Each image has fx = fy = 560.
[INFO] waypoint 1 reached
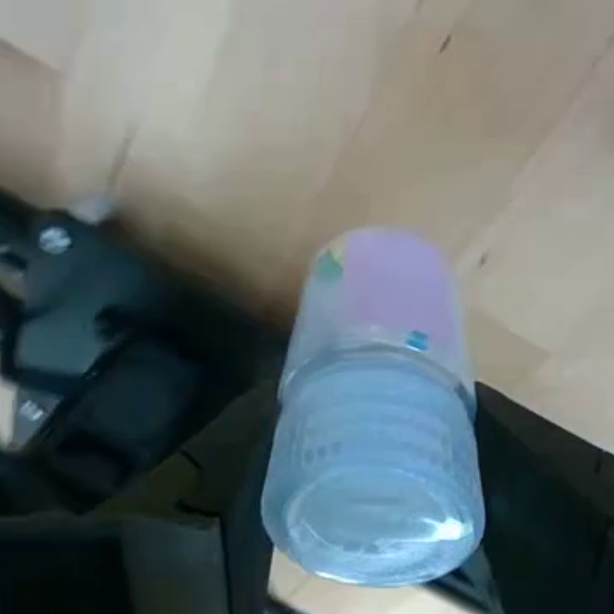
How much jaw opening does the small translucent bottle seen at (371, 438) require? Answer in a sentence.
That'd be about 3.1 centimetres.
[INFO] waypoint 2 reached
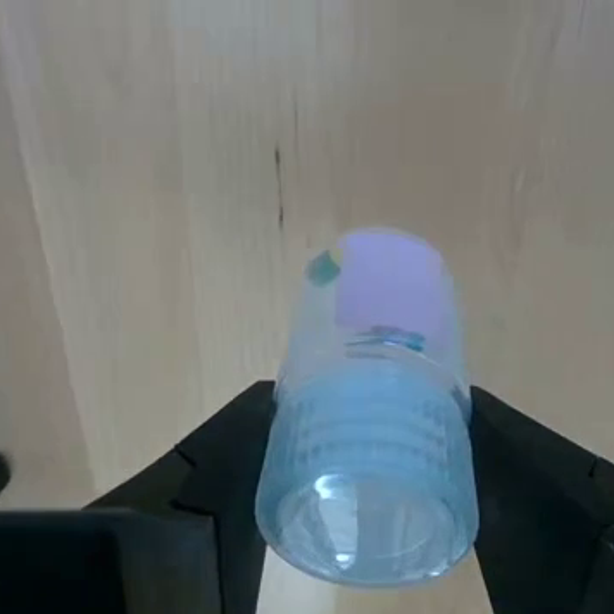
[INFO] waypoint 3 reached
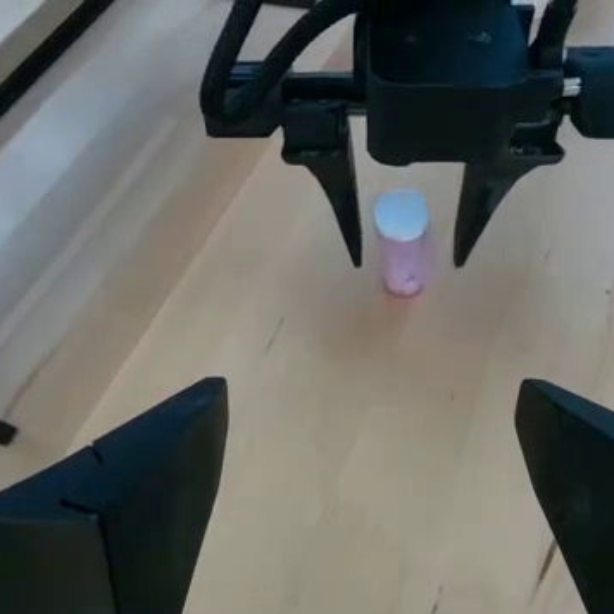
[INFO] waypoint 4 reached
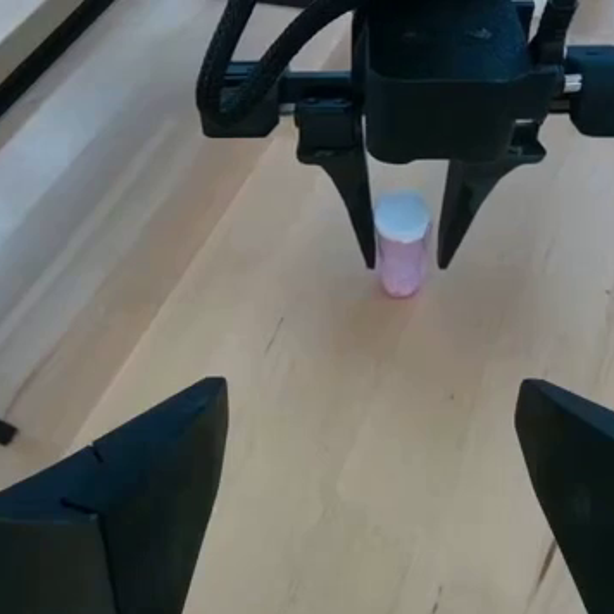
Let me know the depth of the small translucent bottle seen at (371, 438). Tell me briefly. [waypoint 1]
Roughly 7.7 centimetres from the viewpoint.
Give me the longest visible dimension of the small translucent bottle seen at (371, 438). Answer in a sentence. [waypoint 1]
I'd guess 6.6 centimetres.
